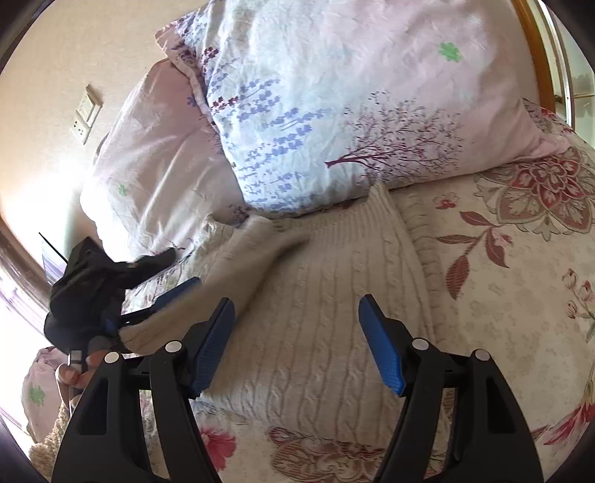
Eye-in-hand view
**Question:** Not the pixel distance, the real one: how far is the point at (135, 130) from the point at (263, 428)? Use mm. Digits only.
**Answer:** 413

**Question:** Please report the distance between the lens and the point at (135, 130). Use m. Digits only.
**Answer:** 0.263

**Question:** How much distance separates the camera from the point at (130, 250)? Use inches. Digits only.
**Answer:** 15.2

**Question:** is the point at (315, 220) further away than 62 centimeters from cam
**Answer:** nope

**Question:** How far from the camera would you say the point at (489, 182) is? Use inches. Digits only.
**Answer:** 6.4

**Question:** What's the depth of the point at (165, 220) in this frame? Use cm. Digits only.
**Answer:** 34.2

